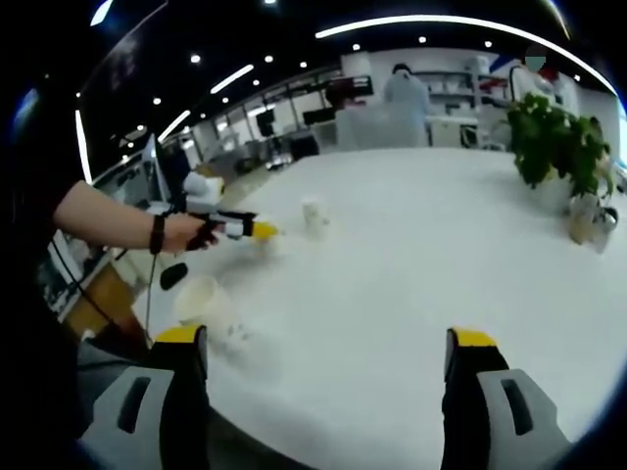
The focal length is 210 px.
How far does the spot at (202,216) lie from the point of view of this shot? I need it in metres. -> About 0.325 metres.
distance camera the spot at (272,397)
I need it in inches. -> About 7.4 inches.
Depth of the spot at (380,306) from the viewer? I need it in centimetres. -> About 26.7 centimetres.
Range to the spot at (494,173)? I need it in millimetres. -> About 529 millimetres.
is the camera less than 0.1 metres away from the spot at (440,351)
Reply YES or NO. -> NO.
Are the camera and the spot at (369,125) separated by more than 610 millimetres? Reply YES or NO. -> YES.
